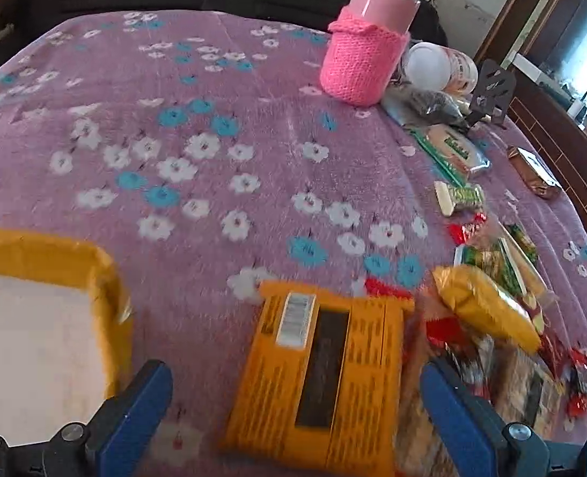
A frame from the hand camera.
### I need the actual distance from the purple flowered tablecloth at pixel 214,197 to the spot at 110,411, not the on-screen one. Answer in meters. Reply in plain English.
~0.156 m

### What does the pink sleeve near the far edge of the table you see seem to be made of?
Knitted or crocheted yarn

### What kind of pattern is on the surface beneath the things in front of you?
The surface is purple with white and blue flowers on it.

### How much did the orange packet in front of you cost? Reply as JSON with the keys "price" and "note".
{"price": null, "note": "I can't tell the price from the photo"}

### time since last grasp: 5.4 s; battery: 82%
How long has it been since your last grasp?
It has been 5.4 s since my last grasp.

